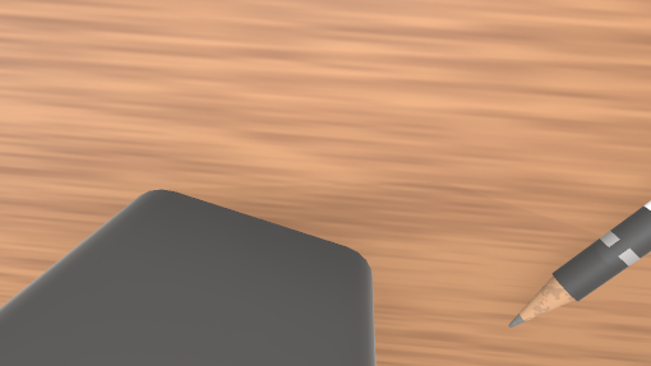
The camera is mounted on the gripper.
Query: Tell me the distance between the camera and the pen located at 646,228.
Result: Roughly 10.8 cm.
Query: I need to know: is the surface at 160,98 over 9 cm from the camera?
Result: Yep.
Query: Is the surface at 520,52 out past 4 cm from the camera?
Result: Yep.
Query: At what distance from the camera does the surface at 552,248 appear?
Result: It's roughly 12.3 cm from the lens.
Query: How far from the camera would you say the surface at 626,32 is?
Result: Maybe 9.7 cm.
